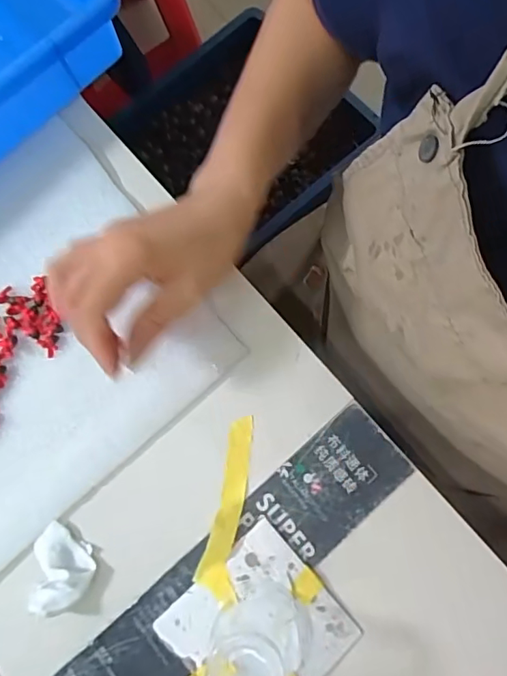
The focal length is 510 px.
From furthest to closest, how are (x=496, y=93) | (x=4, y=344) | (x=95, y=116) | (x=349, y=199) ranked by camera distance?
1. (x=95, y=116)
2. (x=4, y=344)
3. (x=349, y=199)
4. (x=496, y=93)

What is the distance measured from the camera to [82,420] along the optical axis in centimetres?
35.8

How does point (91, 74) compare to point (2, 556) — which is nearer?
point (2, 556)

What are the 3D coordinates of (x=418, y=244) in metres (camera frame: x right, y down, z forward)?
(0.082, -0.047, 0.245)

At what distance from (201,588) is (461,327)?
22.8 centimetres

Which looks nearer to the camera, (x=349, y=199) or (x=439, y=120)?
(x=439, y=120)

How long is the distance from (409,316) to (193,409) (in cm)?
16.0

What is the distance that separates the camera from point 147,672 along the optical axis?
1.083ft

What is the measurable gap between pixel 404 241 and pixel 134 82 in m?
0.96

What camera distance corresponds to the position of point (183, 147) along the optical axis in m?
1.04

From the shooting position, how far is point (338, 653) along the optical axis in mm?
316

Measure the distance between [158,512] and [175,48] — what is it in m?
1.08

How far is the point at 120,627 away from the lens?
0.34 metres

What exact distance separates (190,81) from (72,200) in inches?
31.66

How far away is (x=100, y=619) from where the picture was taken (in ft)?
1.11

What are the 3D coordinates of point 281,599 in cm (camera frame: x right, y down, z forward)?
(1.8, 15.9, 32.3)

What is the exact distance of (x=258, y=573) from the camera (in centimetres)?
32.8

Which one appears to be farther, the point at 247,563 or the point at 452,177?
the point at 247,563

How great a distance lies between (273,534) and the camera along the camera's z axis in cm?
33.3

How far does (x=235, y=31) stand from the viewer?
1028 millimetres

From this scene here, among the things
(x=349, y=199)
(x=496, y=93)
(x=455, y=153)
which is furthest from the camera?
(x=349, y=199)

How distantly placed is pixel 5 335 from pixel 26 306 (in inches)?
0.98

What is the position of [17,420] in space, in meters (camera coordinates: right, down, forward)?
(-0.157, 0.054, 0.361)
